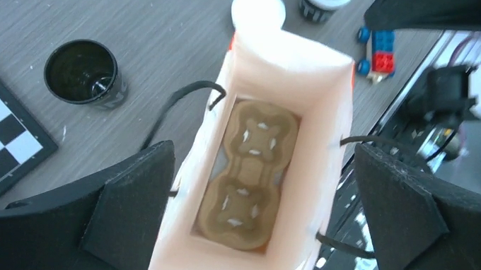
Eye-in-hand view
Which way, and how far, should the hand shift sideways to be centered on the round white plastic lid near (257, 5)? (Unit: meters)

The horizontal offset in the image from the tool tip to the round white plastic lid near (257, 5) is 0.017m to the left.

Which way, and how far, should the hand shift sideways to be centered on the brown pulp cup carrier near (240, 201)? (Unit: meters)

The horizontal offset in the image from the tool tip to the brown pulp cup carrier near (240, 201) is 0.039m to the left.

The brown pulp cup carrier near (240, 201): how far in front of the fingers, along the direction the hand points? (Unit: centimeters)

The fingertips would come level with the brown pulp cup carrier near (240, 201) after a forward move of 10.9cm.

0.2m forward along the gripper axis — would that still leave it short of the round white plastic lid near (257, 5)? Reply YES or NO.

YES.

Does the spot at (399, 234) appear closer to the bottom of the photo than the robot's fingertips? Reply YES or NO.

YES.

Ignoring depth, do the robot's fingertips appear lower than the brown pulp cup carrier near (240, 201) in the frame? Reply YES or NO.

NO.

